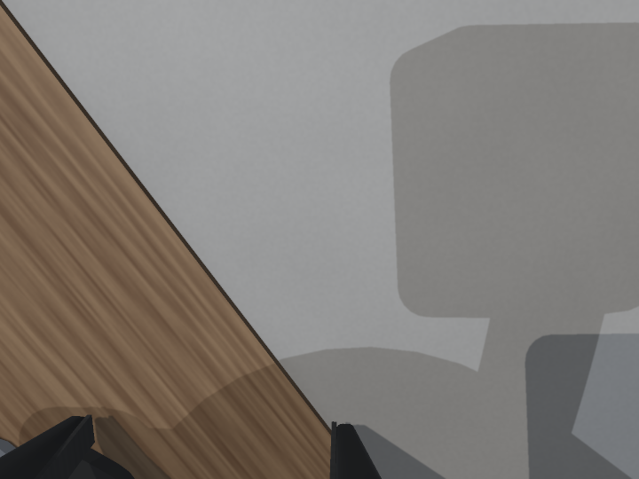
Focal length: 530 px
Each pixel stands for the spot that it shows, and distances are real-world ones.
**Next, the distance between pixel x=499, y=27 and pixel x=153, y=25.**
About 5.1 centimetres.

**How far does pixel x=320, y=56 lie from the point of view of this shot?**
It's roughly 7.9 centimetres from the lens.

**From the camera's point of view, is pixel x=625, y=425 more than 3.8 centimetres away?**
Yes.

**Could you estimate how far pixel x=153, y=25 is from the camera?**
Roughly 8.0 centimetres from the viewpoint.

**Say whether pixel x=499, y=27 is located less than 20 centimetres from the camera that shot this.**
Yes.

